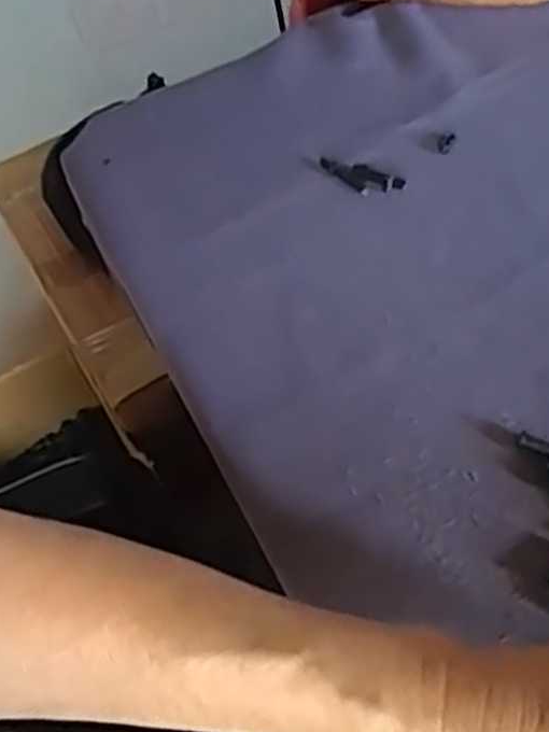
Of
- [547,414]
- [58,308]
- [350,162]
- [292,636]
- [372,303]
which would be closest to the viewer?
[292,636]

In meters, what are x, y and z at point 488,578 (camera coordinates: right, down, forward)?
(0.084, 0.082, 0.341)

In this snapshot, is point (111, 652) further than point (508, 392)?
No

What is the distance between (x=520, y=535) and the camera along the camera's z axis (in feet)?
1.14

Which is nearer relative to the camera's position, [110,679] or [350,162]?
[110,679]

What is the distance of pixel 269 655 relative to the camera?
0.27m

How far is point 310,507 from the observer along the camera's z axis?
0.37m

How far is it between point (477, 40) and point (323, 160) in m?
0.15

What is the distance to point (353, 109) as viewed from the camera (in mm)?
511

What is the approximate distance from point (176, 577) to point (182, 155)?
28.0 centimetres

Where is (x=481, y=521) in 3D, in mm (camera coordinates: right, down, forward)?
(85, 63, 356)

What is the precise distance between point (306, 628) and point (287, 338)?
163mm

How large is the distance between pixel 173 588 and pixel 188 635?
0.72 inches

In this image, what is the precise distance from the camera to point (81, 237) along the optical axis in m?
0.92

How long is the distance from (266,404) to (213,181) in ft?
0.50

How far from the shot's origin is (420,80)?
0.52m

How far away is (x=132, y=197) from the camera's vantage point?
484mm

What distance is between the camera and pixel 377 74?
1.726 feet

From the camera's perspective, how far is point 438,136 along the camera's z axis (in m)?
0.49

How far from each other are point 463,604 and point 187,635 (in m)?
0.12

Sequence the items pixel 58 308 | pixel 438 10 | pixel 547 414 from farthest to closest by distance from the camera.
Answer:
1. pixel 58 308
2. pixel 438 10
3. pixel 547 414

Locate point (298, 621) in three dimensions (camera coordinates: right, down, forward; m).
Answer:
(0.008, 0.078, 0.280)
